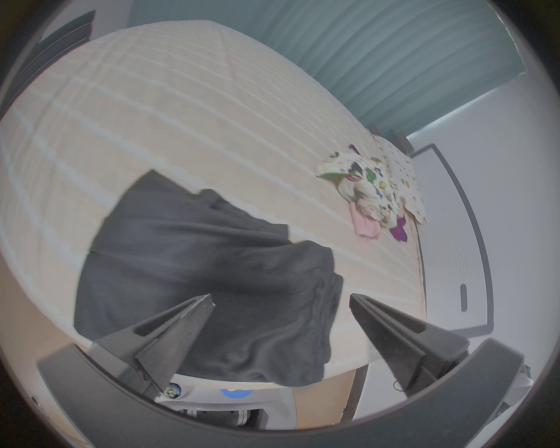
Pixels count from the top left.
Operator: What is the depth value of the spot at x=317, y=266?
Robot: 23.1 cm
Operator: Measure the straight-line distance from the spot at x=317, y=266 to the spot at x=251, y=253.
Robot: 11.0 cm
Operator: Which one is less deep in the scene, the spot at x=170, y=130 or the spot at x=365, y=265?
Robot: the spot at x=170, y=130
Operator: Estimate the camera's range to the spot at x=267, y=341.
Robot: 15.5 cm
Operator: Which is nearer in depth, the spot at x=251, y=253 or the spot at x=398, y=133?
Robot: the spot at x=251, y=253
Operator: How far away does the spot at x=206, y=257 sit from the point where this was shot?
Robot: 15.2 cm
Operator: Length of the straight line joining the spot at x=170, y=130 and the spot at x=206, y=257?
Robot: 19.6 cm
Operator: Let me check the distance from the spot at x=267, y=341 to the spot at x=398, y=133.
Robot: 200.9 cm
